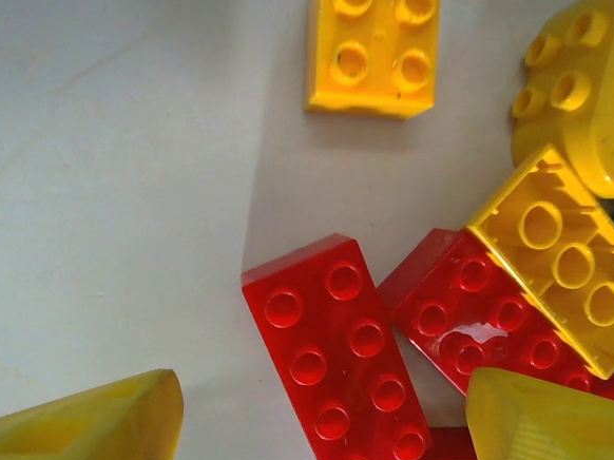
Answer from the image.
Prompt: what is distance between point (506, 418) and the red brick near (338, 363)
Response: Approx. 4.1 centimeters.

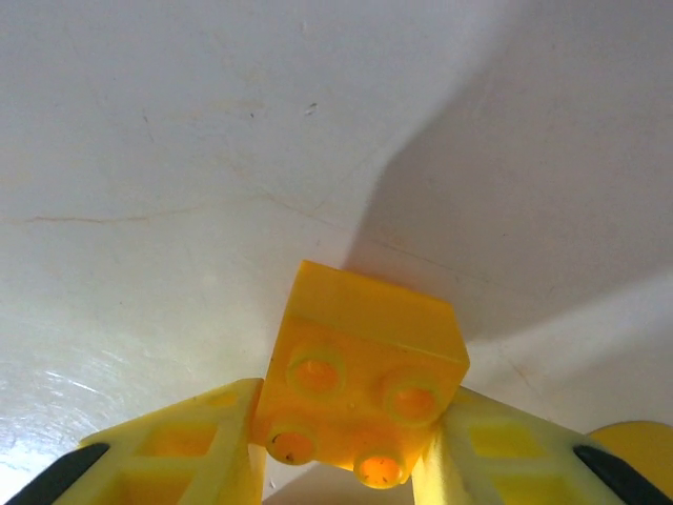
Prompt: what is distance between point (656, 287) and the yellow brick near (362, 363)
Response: Approx. 6.5 centimeters.

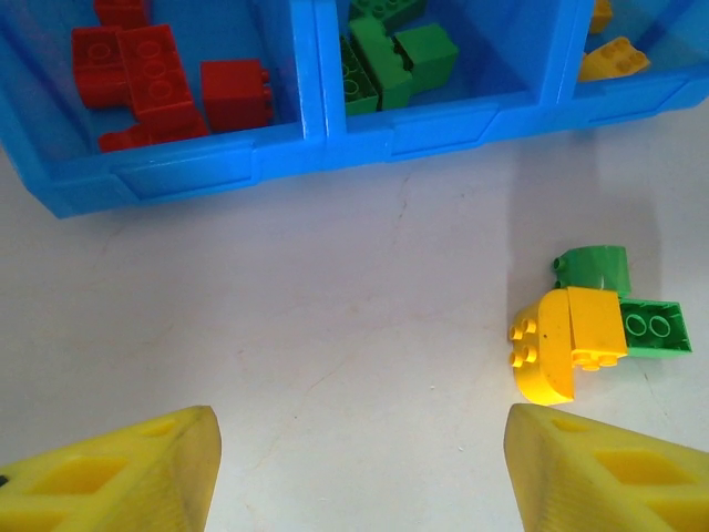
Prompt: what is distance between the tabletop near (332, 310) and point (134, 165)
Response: Approx. 13.4 centimeters.

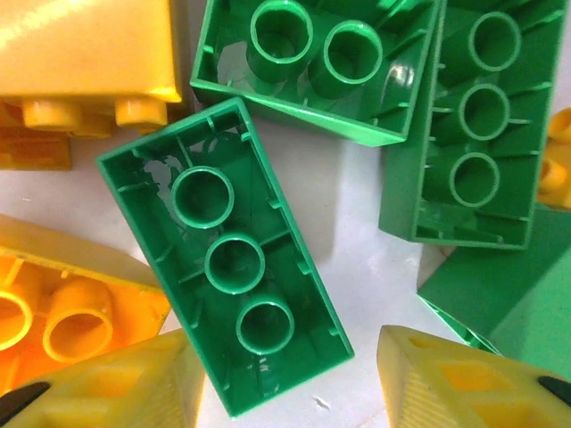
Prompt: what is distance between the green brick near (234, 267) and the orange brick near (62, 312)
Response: Approx. 3.7 centimeters.

